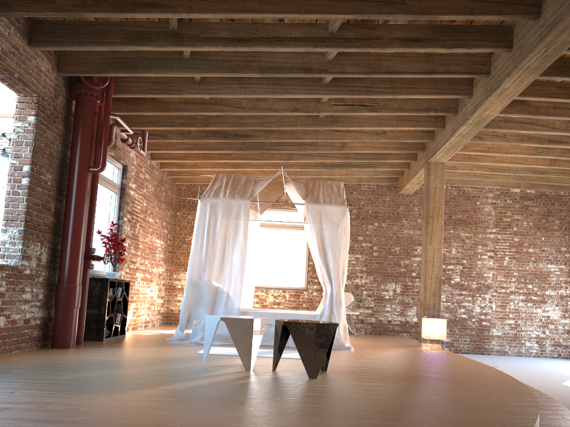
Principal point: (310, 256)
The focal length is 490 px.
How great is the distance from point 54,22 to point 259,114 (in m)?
2.67

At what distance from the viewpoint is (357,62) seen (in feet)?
18.4

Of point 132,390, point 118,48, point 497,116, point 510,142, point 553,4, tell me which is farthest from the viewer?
point 510,142

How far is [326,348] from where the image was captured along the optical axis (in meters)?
4.44

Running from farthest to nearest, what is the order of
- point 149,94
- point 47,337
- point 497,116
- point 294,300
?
point 294,300 → point 497,116 → point 149,94 → point 47,337

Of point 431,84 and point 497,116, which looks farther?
point 497,116

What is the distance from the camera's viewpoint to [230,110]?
22.1ft

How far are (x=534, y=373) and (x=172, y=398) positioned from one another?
21.7 ft

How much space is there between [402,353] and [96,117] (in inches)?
198

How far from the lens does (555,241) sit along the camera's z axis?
10.9 meters

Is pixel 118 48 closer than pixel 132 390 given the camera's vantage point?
No

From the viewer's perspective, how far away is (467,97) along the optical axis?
627cm

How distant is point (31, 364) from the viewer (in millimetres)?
4314

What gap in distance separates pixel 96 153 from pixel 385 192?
6.46 meters

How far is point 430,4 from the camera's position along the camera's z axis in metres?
4.46

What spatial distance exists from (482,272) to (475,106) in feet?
18.1

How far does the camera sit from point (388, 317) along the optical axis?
10.7 metres

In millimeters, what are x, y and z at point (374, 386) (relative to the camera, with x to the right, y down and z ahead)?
(550, 1087, 4093)

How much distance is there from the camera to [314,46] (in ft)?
16.4

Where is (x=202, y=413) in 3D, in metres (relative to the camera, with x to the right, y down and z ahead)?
(-0.61, 0.91, 2.84)

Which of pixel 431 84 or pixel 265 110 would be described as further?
pixel 265 110

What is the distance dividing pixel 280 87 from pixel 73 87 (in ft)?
7.99

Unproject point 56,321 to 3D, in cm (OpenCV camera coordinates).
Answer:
(-286, 74, 556)
